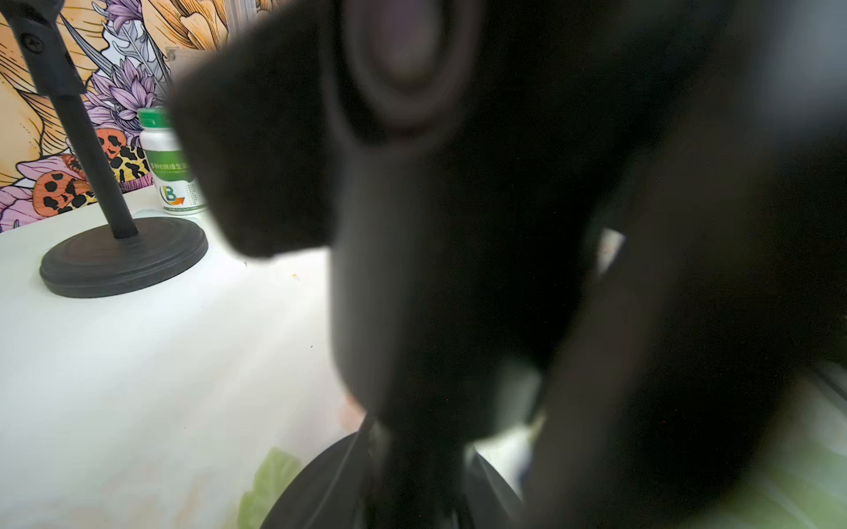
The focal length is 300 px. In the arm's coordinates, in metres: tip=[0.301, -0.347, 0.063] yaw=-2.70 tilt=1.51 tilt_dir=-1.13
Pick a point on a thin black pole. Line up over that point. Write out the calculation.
Thin black pole: at (69, 105)
Going straight down, the gripper lands at: (401, 521)
Error right in the picture ≈ -0.257 m
Error up in the picture ≈ 0.180 m
Picture right, in the arm's axes = (cos(yaw), sin(yaw)) = (cos(-2.70), sin(-2.70)) = (-0.904, -0.427)
Picture up, in the arm's axes = (-sin(yaw), cos(yaw)) = (0.427, -0.904)
Move = error right × picture right + error up × picture up = -0.257 × (-0.904, -0.427) + 0.180 × (0.427, -0.904) = (0.309, -0.053) m
New position = tip + move = (0.301, -0.347) + (0.309, -0.053) = (0.610, -0.400) m
Distance to move = √(0.309² + (-0.053)²) = 0.314 m
Lined up to begin with (within 0.02 m)? 0.314 ≥ 0.02, so no
